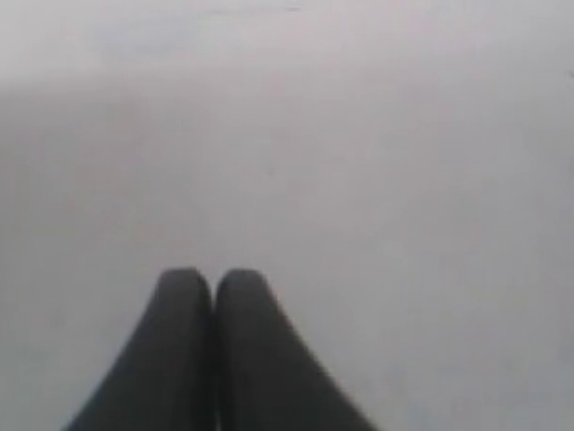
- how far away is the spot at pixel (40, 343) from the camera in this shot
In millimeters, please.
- 326 millimeters.
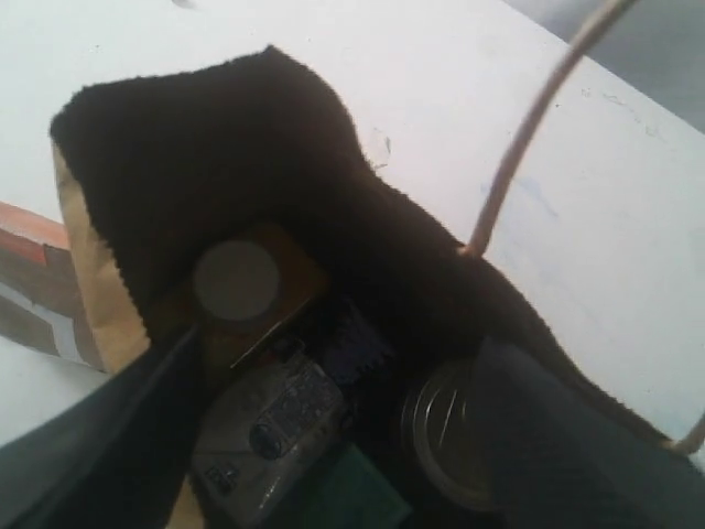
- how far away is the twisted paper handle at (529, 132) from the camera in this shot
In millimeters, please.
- 497 millimeters.
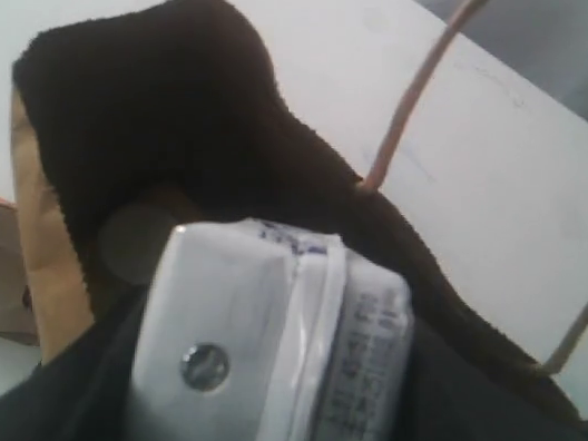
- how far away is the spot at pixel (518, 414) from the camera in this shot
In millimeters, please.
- 80 millimeters.
